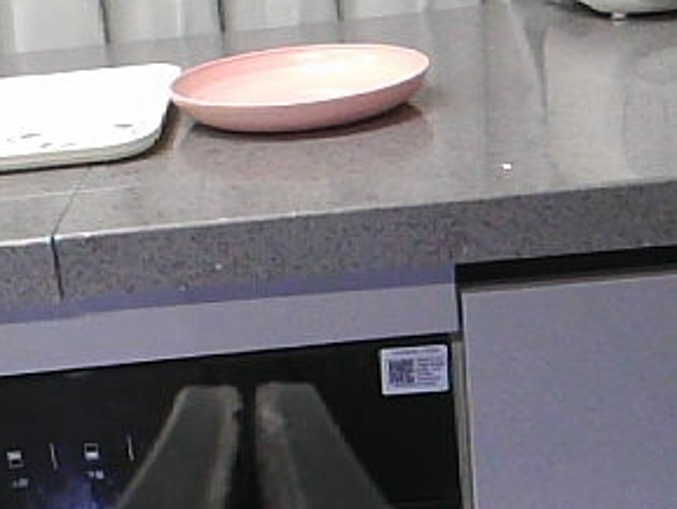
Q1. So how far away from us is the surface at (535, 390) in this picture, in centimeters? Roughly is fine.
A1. 71

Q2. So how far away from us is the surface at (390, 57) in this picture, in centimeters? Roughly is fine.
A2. 91

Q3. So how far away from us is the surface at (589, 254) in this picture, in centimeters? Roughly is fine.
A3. 69

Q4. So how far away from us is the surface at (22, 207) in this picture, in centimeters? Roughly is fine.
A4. 71

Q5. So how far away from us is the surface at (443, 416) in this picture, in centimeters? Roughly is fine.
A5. 72

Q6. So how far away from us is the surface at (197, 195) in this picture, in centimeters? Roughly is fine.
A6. 70

